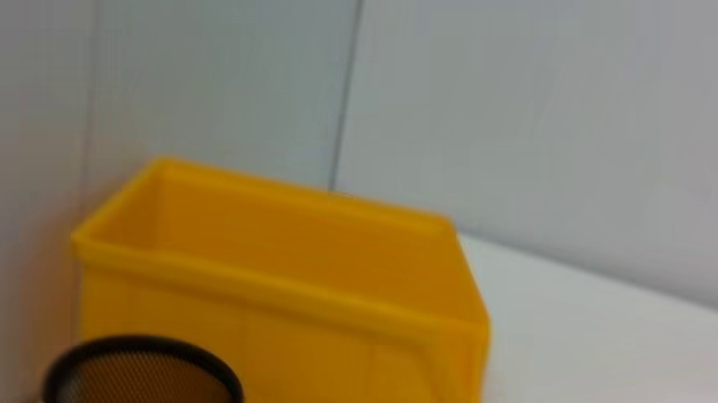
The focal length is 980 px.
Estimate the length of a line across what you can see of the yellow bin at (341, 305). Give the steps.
Physical size ≈ 22.2 cm
Edge pixels: (83, 296), (481, 379)
Apparent size = √((481 - 83)² + (379 - 296)²) = 407 px
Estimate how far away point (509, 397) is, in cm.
63.0
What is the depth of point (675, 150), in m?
0.794
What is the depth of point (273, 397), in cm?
49.0
